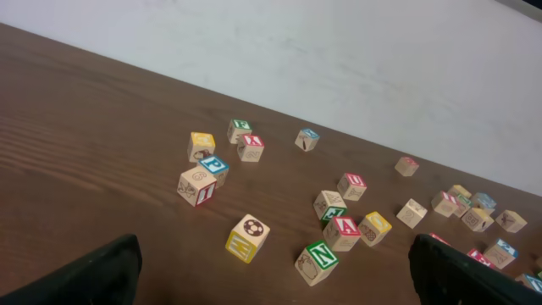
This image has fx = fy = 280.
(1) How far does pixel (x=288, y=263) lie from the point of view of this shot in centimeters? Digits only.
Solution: 29.5
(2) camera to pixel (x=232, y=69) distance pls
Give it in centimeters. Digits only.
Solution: 57.3
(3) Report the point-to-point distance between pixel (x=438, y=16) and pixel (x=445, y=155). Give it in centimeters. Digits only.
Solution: 34.9
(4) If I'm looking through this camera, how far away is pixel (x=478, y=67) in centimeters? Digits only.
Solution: 58.8
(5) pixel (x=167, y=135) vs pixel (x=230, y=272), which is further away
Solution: pixel (x=167, y=135)
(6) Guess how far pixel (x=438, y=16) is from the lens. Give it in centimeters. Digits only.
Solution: 53.3
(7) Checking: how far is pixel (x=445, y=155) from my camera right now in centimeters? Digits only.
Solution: 70.9
